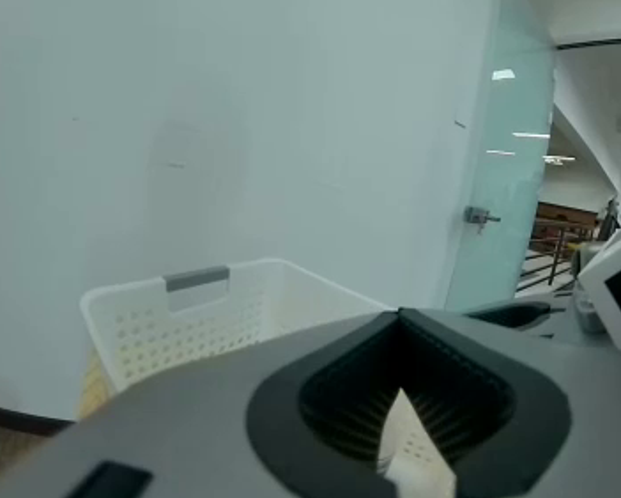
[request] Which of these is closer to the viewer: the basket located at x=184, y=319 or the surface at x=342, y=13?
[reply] basket located at x=184, y=319
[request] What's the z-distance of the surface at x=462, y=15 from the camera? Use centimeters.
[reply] 75.7
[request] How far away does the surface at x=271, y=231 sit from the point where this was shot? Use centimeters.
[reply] 84.4
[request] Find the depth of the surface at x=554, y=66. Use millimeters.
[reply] 999
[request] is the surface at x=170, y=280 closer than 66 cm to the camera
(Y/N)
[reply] Y
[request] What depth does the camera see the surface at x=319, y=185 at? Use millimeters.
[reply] 845
